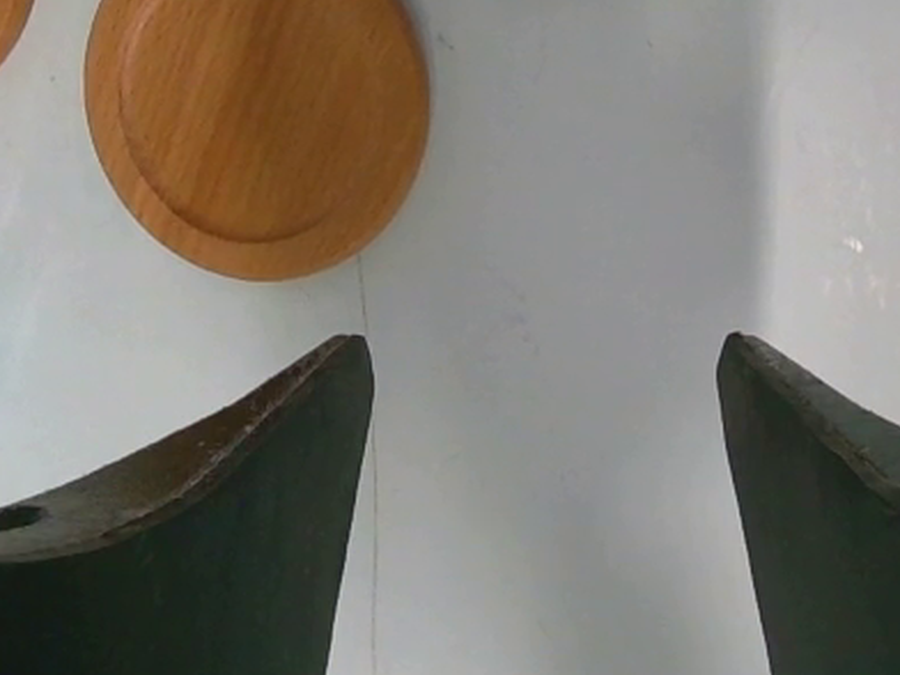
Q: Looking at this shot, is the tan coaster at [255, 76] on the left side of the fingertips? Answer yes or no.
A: Yes
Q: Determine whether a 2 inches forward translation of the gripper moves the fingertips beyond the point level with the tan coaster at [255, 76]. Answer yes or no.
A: No
